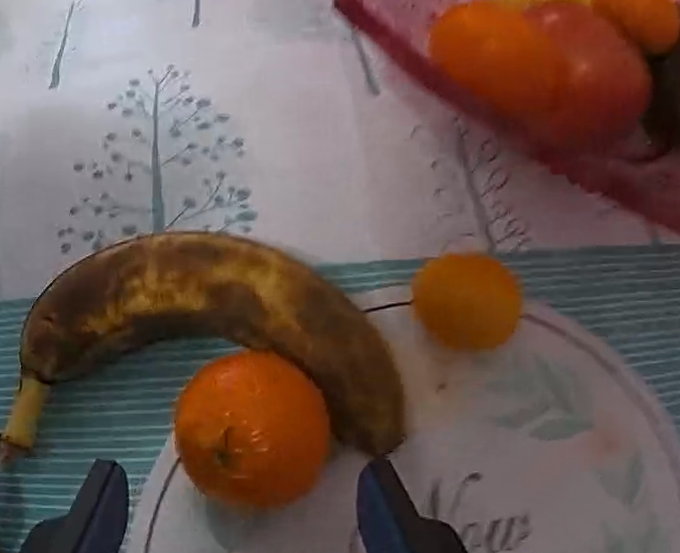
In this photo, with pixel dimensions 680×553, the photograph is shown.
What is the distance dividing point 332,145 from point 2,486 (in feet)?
0.620

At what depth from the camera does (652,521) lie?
0.507 feet

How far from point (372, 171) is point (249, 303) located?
88mm

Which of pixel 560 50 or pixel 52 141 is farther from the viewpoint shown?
pixel 52 141

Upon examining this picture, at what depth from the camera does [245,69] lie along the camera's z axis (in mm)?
252

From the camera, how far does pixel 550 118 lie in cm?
17.9

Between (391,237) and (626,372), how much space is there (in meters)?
0.103

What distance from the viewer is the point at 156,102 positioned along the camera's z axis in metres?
0.242

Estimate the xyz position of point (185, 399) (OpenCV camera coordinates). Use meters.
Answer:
(-0.042, 0.033, 0.140)

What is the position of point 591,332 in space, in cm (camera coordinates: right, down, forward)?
(9.5, 1.9, 18.8)

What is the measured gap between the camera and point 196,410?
13.6cm

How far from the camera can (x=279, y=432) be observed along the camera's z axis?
133 mm

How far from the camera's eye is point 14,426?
15.7 centimetres

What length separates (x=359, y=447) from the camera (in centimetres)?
15.8

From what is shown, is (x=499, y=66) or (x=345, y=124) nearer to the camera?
(x=499, y=66)

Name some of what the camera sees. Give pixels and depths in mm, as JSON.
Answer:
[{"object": "brown-spotted banana", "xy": [205, 289], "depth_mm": 163}, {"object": "large orange", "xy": [250, 431], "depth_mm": 131}]

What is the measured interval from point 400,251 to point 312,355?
0.065 metres

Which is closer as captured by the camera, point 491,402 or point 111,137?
point 491,402
